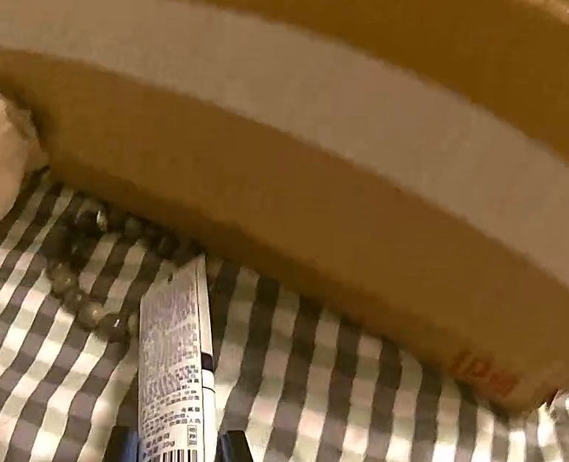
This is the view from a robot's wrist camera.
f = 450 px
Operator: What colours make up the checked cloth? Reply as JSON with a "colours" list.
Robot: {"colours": ["black", "white"]}
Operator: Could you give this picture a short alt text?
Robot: Printed white package, beaded loop and cardboard box on checked cloth
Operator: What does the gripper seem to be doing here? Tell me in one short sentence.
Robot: It seems to be holding a slim white package covered in printed text near a large box.
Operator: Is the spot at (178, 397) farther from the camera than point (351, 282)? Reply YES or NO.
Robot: NO
